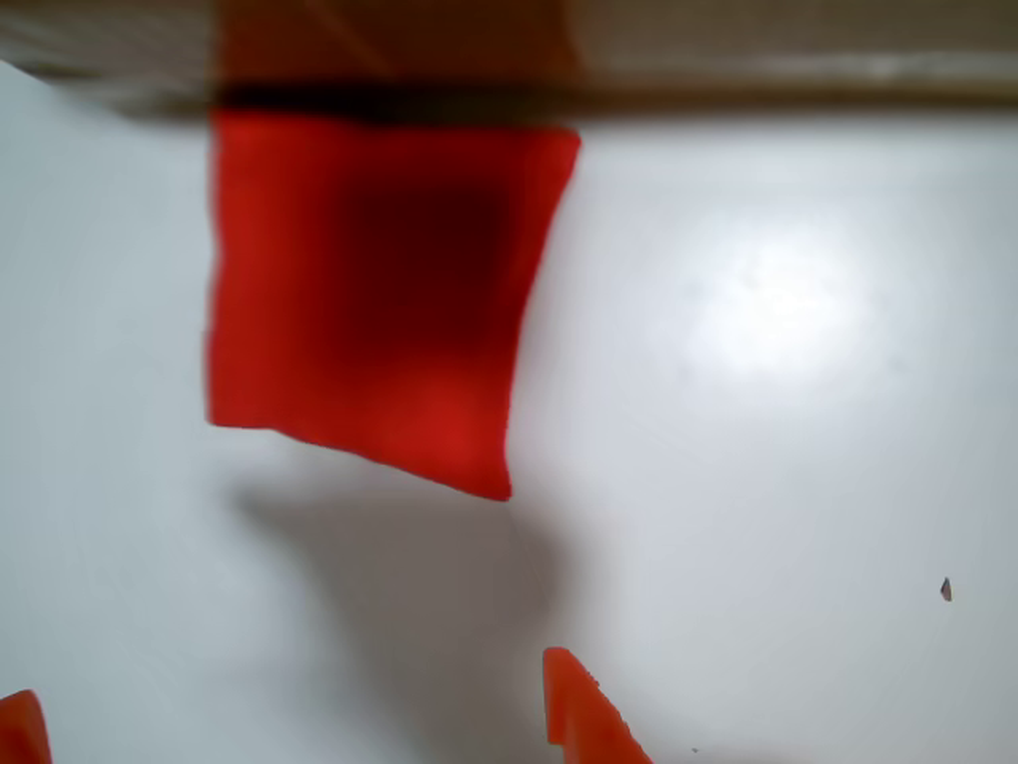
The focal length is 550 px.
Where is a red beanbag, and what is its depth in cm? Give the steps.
Position in the image: (379, 247)
Opposite edges: (377, 460), (397, 128)
Span in the image = √((397 - 377)² + (460 - 128)²) = 333 px
Actual span ≈ 7.6 cm
Distance = focal length · actual span / span in the image = 550 · 7.6 / 333 = 12.6 cm
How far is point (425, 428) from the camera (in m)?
0.132
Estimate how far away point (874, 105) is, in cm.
10.4
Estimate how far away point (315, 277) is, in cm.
12.9
